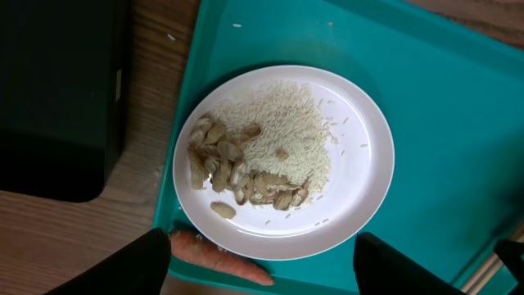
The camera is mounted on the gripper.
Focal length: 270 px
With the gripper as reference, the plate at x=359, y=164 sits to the right.
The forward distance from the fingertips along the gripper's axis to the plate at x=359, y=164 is 140 mm.
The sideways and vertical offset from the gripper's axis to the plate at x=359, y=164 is 89 mm to the right and 47 mm down.
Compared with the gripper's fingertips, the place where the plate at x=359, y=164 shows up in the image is higher.
